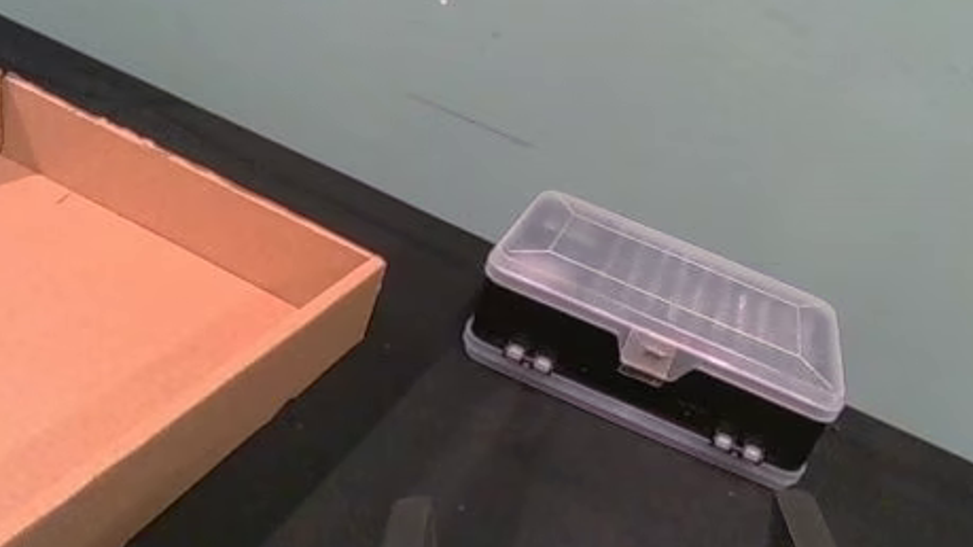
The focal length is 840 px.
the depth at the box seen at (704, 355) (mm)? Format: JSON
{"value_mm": 336}
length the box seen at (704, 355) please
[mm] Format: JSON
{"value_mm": 151}
